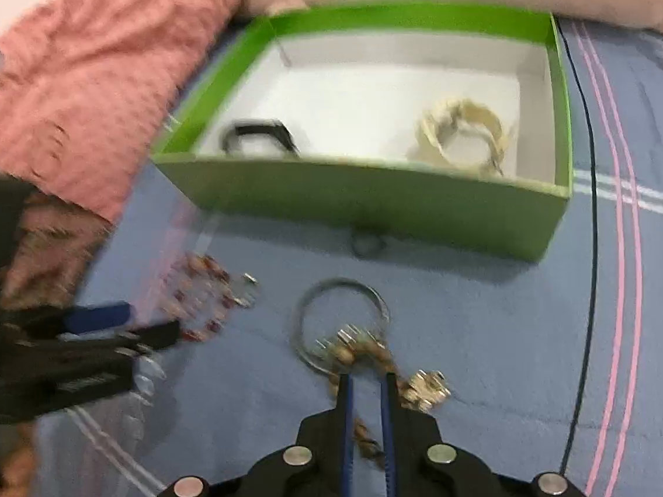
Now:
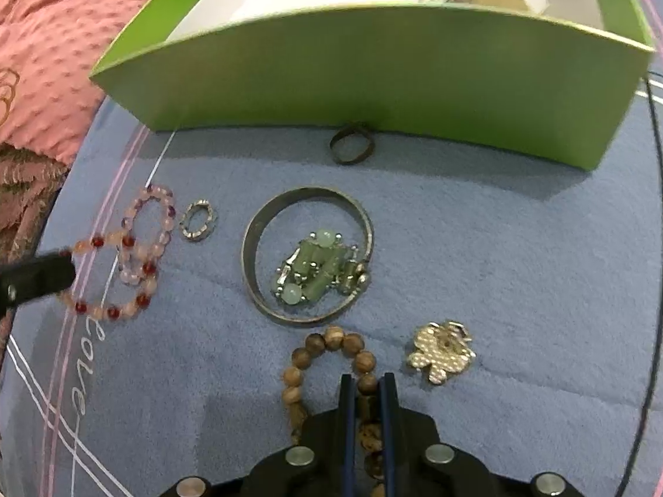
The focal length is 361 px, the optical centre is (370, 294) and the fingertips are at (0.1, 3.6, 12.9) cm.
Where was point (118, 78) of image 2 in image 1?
[175, 169]
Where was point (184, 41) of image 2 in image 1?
[235, 162]
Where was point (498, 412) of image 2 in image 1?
[469, 430]
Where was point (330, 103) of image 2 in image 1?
[348, 211]
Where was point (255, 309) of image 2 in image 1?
[300, 362]
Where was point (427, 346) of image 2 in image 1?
[417, 386]
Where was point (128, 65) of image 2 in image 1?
[185, 165]
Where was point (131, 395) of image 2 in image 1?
[193, 424]
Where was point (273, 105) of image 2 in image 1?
[306, 209]
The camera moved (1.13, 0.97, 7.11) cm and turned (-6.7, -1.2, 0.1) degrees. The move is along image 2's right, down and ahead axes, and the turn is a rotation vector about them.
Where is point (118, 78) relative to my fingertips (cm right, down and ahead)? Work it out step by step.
In image 1: (175, 169)
Lens distortion: too large to triangulate
Estimated depth ≈ 14.0 cm
Right of the camera ≈ -14.4 cm
Down from the camera ≈ -12.4 cm
Offset = (right, down, depth) - fingertips = (-14.4, -12.4, 14.0) - (0.1, 3.6, 12.9) = (-14.5, -16.0, 1.1) cm
Would the fingertips close on that exact spot? no
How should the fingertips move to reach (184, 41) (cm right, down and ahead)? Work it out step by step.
In image 1: (235, 162)
Lens distortion: too large to triangulate
Estimated depth ≈ 11.2 cm
Right of the camera ≈ -8.1 cm
Down from the camera ≈ -11.0 cm
Offset = (right, down, depth) - fingertips = (-8.1, -11.0, 11.2) - (0.1, 3.6, 12.9) = (-8.2, -14.6, -1.7) cm
Would the fingertips close on that exact spot? no
